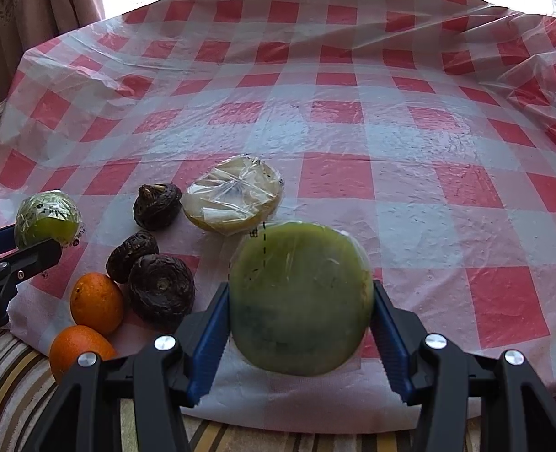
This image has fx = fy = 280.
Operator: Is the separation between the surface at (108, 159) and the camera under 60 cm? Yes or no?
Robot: yes
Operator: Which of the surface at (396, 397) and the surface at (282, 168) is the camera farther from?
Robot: surface at (282, 168)
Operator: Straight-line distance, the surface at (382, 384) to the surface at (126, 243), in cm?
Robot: 15.9
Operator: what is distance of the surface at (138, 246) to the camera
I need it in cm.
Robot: 15.2
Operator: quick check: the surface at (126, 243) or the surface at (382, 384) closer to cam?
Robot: surface at (382, 384)
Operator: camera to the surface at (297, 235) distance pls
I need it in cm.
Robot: 10.2
